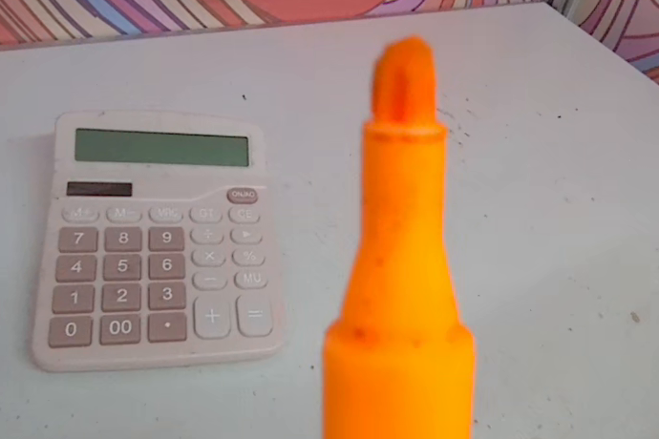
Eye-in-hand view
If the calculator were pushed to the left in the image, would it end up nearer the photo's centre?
No.
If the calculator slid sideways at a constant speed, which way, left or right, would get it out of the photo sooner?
Left.
